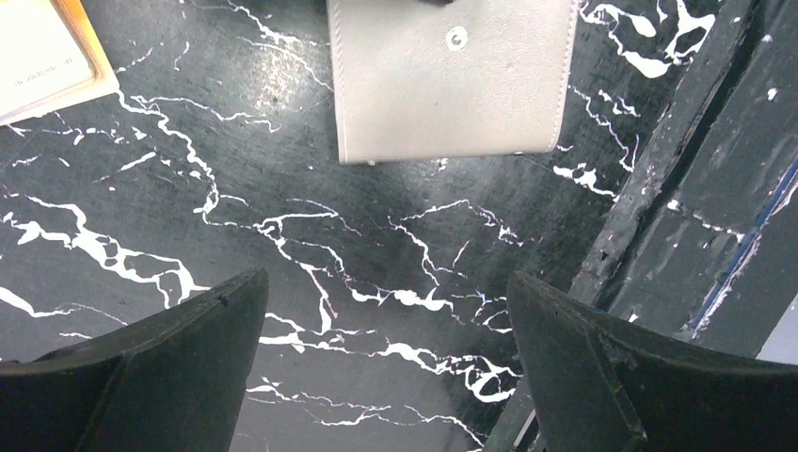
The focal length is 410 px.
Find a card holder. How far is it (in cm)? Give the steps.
Location: (450, 71)
Opposite edges: (334, 81), (566, 81)
Apparent size = 566 - 334 = 232 px
Physical size: about 10.4 cm
Distance from the camera = focal length * physical size / apparent size = 410 * 10.4 / 232 = 18.4 cm
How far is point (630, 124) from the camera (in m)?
0.22
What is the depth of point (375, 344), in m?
0.23
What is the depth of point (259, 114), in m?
0.19
